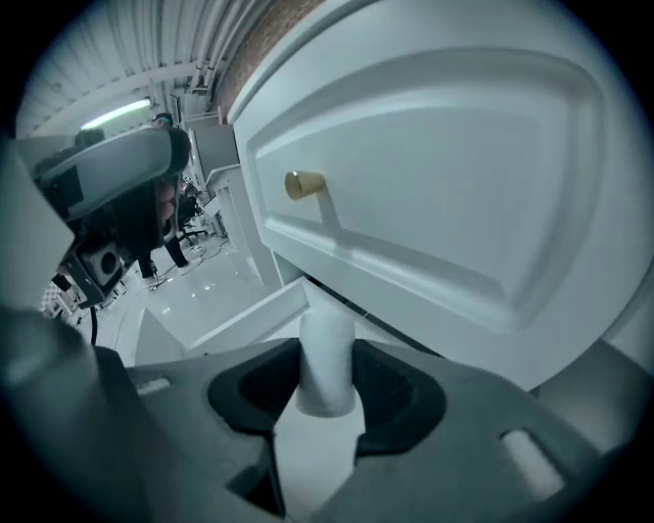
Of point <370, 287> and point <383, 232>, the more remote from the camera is point <370, 287>.
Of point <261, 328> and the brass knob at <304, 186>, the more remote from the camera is point <261, 328>.
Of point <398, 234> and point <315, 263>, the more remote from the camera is point <315, 263>.
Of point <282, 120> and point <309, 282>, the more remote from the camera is point <309, 282>.
